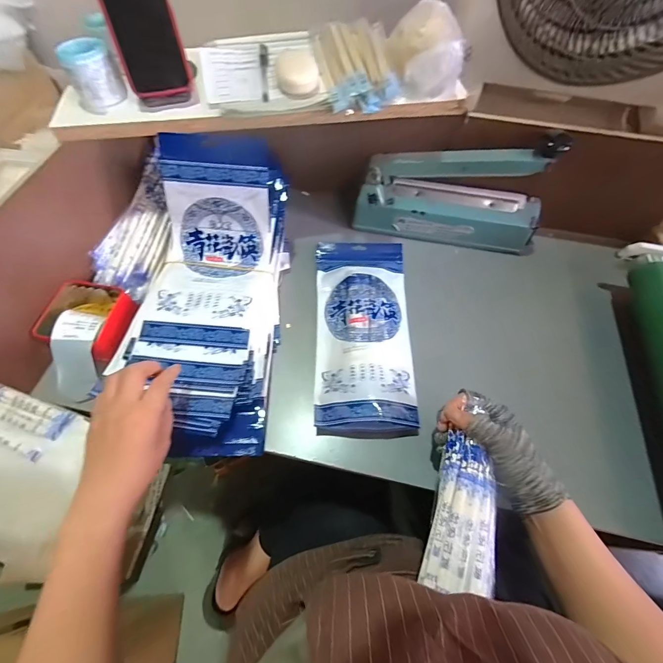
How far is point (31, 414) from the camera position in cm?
61.9

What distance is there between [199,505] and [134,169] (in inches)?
31.83

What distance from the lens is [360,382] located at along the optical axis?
432 millimetres

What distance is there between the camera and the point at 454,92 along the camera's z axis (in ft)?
1.556

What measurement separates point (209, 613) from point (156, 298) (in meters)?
0.677

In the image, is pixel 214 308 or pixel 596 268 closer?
pixel 214 308

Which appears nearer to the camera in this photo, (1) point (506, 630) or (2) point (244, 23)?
(1) point (506, 630)

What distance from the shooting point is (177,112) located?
0.456 m

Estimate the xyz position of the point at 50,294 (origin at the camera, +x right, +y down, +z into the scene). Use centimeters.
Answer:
(-38.9, -5.2, 45.9)

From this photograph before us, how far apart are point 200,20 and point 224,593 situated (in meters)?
1.174

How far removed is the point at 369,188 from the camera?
0.550m

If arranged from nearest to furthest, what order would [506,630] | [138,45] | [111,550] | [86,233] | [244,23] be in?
[506,630] < [111,550] < [138,45] < [86,233] < [244,23]

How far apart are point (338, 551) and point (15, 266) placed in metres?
0.566

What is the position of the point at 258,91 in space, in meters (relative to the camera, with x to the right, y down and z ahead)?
(-0.102, -0.336, 0.464)

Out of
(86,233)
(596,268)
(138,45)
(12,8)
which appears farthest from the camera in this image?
(12,8)

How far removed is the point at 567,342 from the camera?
53.1 centimetres

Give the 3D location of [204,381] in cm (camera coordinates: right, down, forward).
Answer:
(-16.4, 6.5, 42.7)

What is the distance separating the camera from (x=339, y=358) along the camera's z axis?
0.467 m

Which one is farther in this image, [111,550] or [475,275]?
[475,275]

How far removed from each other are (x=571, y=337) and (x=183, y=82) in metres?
0.679

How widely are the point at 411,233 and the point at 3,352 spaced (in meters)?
0.621

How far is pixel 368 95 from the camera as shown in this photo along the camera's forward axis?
0.434 m

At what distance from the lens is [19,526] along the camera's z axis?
604 mm
